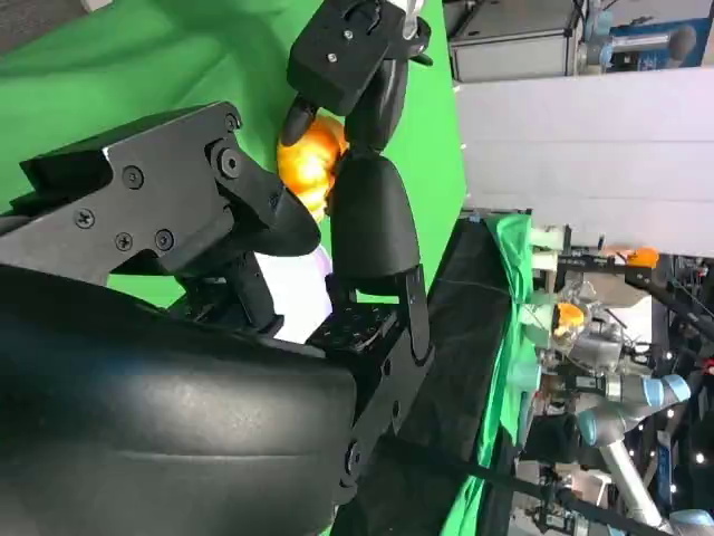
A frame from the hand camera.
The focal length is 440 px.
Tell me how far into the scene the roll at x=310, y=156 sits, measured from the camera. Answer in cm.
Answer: 39.0 cm
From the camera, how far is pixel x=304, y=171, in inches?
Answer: 15.4 in
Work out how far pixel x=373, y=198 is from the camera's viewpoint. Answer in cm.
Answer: 13.5 cm
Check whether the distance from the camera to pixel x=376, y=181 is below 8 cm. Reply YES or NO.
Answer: NO
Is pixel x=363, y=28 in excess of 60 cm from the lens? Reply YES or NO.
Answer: NO
